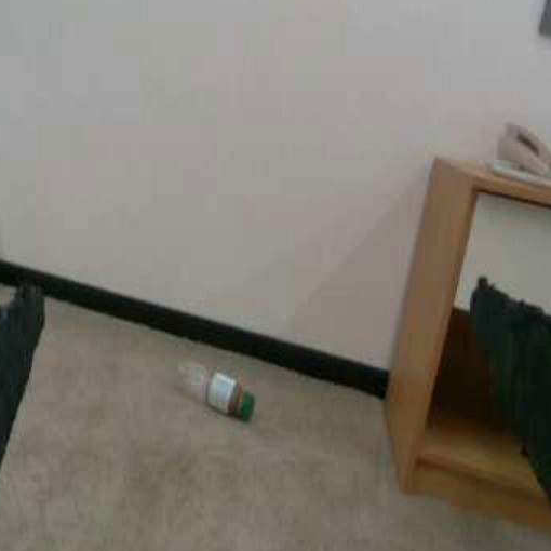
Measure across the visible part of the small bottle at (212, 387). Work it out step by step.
Physical span ≈ 17.5 cm
Opposite edges: (179, 371), (253, 408)
Span in pixels = √((253 − 179)² + (408 − 371)²) = 83 px
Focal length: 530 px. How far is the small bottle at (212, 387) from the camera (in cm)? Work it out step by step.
Distance = focal length × physical span ÷ span in pixels = 530 × 17.5 ÷ 83 = 111.7 cm
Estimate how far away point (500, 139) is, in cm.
103.7
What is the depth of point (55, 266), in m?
1.34
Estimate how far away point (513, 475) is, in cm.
91.8
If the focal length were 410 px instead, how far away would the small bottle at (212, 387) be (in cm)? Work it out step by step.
Distance = focal length × physical span ÷ span in pixels = 410 × 17.5 ÷ 83 = 86.4 cm
